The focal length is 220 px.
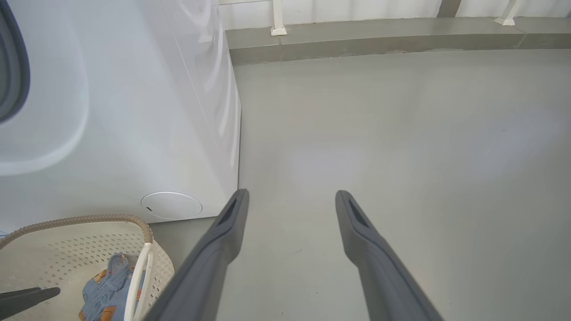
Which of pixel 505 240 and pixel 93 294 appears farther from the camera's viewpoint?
pixel 505 240

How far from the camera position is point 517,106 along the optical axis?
2.196 feet

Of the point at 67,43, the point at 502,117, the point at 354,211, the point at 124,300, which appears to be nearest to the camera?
the point at 354,211

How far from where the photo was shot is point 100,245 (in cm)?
38.4

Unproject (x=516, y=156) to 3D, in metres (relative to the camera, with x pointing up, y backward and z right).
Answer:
(0.007, -0.542, 0.594)

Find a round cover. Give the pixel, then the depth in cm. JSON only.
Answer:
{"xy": [172, 206], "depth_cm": 40.6}

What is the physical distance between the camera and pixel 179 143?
296 millimetres

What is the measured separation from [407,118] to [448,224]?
0.339 meters

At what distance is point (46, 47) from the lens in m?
0.204

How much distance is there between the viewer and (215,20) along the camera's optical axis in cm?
44.6

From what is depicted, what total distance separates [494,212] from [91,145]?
72.5cm

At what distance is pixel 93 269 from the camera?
40.8cm

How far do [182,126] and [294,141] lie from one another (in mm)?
377

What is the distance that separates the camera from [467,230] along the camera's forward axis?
427 mm

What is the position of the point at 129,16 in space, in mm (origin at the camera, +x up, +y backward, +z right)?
(122, -183, -132)

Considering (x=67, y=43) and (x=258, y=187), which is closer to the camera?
(x=67, y=43)

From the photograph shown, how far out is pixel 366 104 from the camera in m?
0.712

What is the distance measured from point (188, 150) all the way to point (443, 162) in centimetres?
57.8
